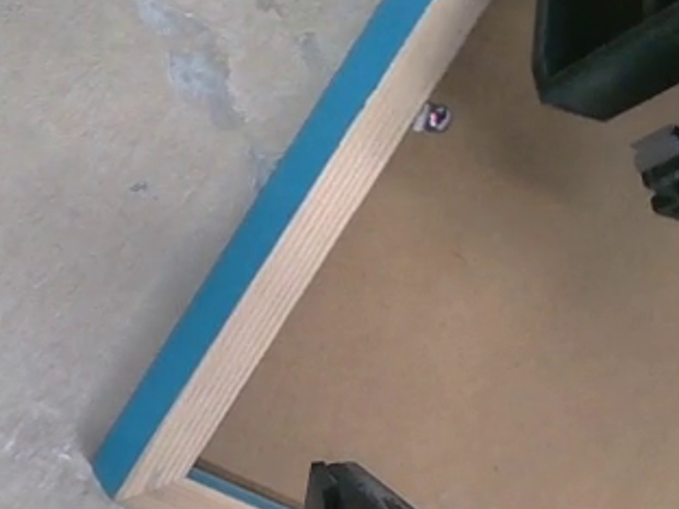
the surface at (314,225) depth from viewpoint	23.9 centimetres
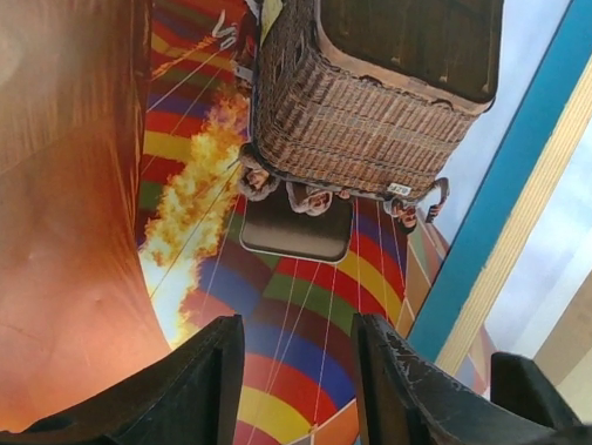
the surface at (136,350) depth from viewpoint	17.4 centimetres
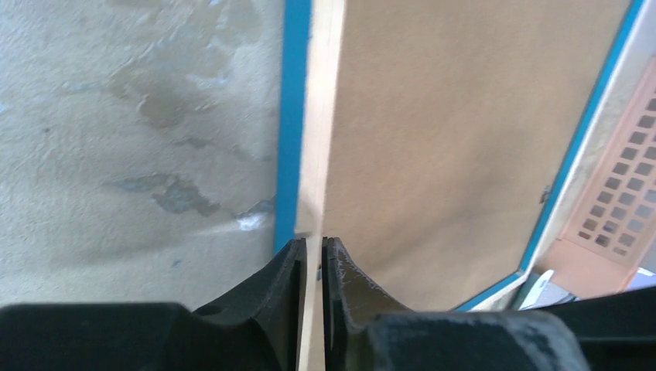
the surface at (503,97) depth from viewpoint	22.8 centimetres
